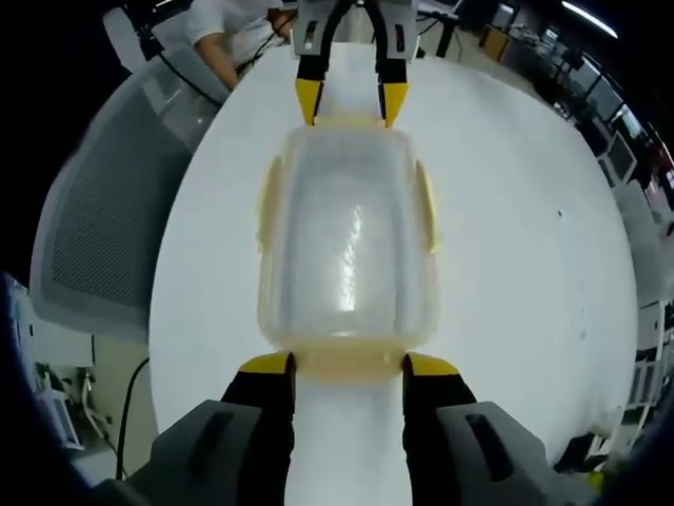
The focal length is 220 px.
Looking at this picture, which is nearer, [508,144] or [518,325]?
[518,325]

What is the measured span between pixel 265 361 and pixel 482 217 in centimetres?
25.6

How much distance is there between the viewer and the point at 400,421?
15.9cm

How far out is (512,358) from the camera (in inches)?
6.93

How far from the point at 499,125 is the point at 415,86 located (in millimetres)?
175

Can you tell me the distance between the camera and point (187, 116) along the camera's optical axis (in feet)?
0.802

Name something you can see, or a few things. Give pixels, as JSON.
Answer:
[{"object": "chair", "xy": [95, 232]}]

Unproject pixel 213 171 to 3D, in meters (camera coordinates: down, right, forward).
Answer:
(-0.108, -0.169, 0.233)

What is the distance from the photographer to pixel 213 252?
20.2cm

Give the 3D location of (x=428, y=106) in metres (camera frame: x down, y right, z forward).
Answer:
(-0.241, 0.133, 0.285)

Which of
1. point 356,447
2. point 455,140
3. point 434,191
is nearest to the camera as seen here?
point 356,447

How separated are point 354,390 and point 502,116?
0.532 metres

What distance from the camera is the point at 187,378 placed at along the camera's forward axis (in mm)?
160

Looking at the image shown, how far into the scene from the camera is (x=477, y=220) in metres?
0.222

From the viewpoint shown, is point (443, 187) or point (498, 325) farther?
point (443, 187)

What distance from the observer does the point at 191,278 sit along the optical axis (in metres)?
0.192

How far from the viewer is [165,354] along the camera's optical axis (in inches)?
6.51
